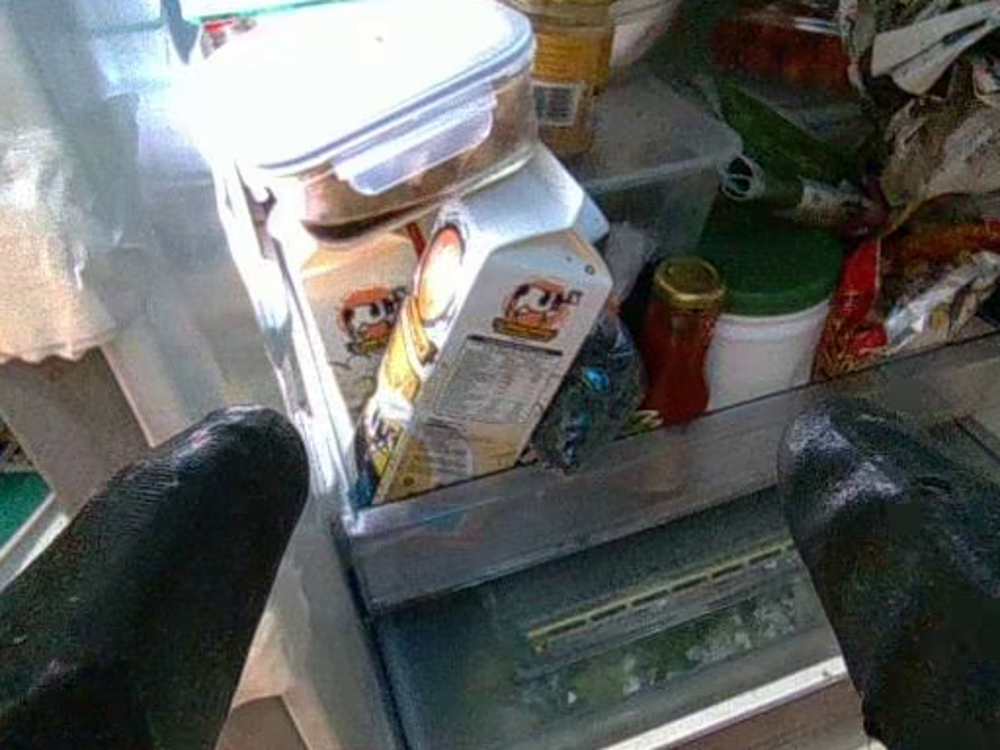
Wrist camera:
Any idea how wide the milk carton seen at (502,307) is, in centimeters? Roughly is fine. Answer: roughly 9cm
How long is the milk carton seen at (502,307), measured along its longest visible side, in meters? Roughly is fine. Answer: roughly 0.17m
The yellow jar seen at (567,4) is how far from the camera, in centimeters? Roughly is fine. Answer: roughly 38cm
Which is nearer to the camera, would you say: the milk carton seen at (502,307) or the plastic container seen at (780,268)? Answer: the milk carton
